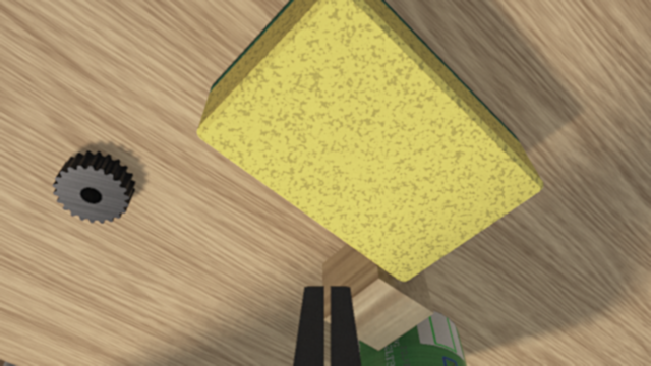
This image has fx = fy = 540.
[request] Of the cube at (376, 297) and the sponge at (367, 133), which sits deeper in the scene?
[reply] The farther one is the cube.
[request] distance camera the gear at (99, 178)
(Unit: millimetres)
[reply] 226 millimetres or so.
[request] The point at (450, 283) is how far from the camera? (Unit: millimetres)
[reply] Estimated at 286 millimetres.
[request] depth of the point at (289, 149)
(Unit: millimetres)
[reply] Maybe 191 millimetres.
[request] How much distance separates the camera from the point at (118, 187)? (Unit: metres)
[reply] Estimated at 0.229 metres.
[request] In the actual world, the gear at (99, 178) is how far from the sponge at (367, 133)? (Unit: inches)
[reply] Around 4.6 inches.
